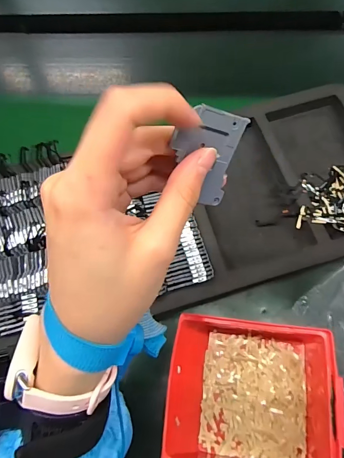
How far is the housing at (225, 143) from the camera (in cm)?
16.2
